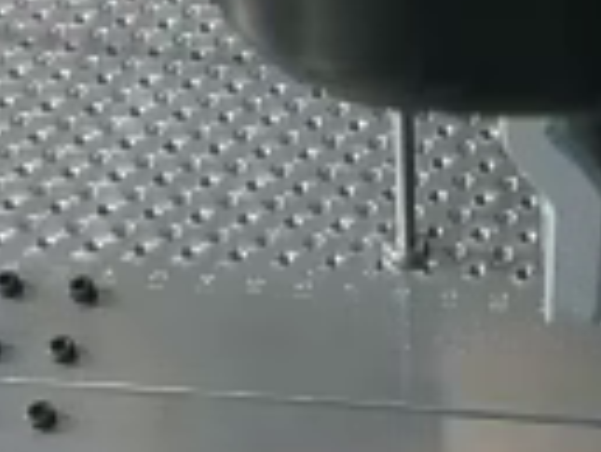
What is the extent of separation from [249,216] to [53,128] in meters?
0.106

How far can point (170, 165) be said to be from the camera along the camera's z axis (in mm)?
636

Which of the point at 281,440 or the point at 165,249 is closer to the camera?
the point at 281,440

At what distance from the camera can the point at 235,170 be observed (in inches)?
24.91

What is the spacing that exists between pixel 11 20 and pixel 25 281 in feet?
0.544

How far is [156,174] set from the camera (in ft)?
2.075

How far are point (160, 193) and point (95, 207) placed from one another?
28mm

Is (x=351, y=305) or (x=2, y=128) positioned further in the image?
(x=2, y=128)

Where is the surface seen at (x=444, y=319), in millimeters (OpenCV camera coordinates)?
(58, 38, 569)

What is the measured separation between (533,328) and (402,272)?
6.1 centimetres

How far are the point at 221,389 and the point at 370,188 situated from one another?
118 millimetres

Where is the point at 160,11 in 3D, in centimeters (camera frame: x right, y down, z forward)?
(-6.7, -10.5, 70.6)

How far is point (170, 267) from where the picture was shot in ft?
1.959

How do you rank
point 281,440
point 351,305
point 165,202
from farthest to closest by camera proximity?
point 165,202, point 351,305, point 281,440

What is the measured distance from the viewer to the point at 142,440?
0.542 m

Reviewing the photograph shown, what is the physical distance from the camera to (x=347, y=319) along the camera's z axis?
57.3cm

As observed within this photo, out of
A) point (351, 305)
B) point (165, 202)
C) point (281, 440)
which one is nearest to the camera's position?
point (281, 440)

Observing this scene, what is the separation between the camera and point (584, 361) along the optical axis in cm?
55.0

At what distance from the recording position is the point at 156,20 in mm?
702

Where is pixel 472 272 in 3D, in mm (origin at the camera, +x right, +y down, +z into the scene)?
(71, 19, 585)

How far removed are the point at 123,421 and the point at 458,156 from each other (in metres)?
0.189

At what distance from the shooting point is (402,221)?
576 millimetres
